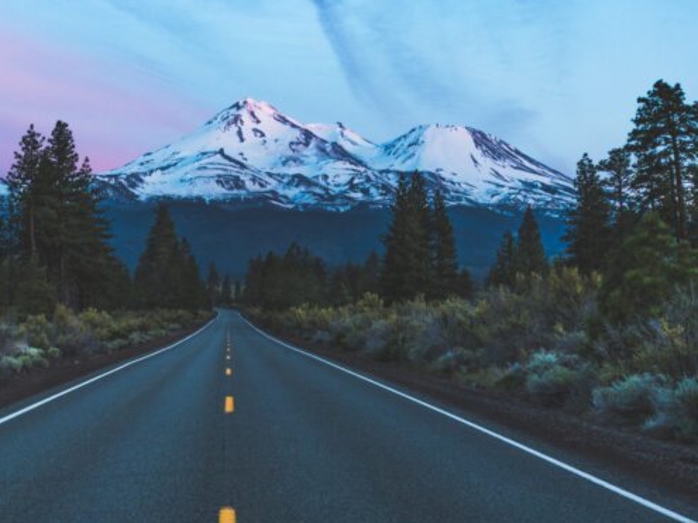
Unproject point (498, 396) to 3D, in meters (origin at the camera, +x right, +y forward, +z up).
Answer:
(3.05, 16.63, -2.82)

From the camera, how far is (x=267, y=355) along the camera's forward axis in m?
28.6

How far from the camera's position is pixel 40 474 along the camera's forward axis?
7468mm

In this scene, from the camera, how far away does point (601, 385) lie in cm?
1462

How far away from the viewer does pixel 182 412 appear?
12.3 metres

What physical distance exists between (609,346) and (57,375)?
13675mm

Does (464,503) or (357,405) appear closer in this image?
(464,503)

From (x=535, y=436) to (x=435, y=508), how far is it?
4.93 meters

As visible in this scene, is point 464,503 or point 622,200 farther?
point 622,200

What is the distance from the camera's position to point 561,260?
50580mm

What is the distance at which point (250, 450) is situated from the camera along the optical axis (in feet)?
29.9

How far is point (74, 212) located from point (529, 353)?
152 feet

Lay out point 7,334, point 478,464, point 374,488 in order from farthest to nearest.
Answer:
1. point 7,334
2. point 478,464
3. point 374,488

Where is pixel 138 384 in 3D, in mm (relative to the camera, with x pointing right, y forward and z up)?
(-4937, 16980, -2861)

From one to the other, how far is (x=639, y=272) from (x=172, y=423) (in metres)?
11.0

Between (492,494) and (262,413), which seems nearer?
(492,494)

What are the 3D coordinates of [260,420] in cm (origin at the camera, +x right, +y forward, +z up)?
(-142, 1158, -245)

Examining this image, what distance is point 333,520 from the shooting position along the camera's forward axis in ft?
20.3

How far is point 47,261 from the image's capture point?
56.8 meters

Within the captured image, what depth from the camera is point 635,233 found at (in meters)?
19.0

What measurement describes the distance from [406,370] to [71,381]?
1056 cm

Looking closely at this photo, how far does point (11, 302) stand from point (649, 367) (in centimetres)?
5215

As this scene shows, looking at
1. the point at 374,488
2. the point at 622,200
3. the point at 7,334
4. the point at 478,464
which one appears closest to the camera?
the point at 374,488
